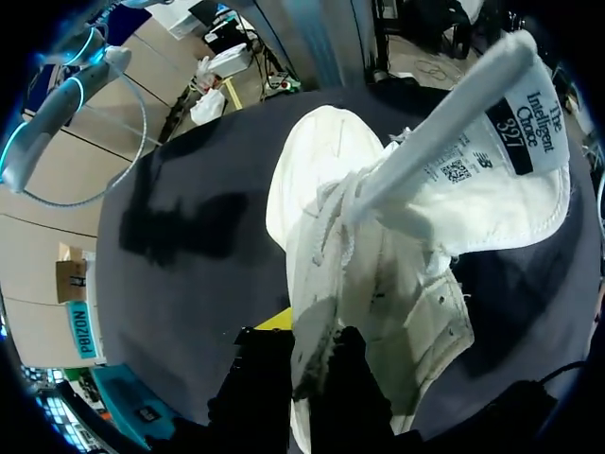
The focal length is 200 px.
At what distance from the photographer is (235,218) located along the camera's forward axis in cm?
25.6

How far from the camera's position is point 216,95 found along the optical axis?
1345 millimetres

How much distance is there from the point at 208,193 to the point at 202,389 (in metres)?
0.334

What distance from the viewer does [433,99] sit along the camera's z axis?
194 millimetres

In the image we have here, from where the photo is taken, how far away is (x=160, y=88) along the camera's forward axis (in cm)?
138.3

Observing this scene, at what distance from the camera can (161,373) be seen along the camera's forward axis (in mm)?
269

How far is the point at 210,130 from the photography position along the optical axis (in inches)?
12.33

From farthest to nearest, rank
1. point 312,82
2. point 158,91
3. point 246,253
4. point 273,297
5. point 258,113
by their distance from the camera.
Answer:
1. point 158,91
2. point 312,82
3. point 258,113
4. point 246,253
5. point 273,297

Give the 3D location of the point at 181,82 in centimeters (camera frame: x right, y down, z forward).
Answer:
(-148.0, -184.1, 161.1)

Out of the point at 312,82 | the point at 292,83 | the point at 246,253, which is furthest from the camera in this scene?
the point at 292,83

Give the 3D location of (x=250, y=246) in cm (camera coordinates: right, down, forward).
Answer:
(-6.2, 1.8, 24.1)

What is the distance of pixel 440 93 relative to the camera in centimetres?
19.0

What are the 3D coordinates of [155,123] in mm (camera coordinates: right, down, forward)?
(-1623, -1211, 1544)

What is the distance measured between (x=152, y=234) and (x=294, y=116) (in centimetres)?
34.2

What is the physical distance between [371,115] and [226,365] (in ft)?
1.308

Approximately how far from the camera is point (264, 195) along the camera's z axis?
0.248 meters

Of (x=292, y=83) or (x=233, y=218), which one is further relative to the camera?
(x=292, y=83)

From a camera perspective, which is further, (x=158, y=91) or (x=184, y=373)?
(x=158, y=91)

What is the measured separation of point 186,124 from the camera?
161.4cm

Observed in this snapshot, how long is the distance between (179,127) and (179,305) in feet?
7.197

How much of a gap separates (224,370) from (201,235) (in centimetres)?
20.6

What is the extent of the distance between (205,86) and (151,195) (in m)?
1.999

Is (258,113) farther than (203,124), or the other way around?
(203,124)
